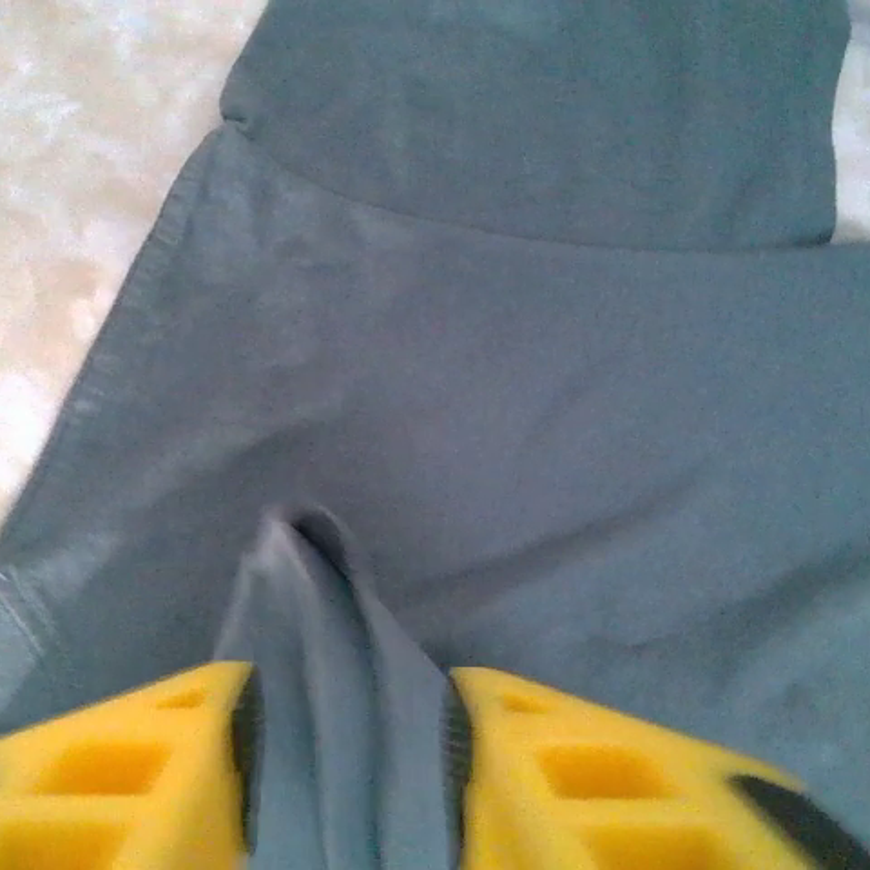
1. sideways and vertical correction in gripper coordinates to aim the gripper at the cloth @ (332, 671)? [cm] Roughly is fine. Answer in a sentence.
It's 1 cm to the left and 8 cm down in the gripper's frame.
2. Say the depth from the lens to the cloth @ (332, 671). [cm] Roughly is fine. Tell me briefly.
The cloth @ (332, 671) sits 21 cm from the camera.
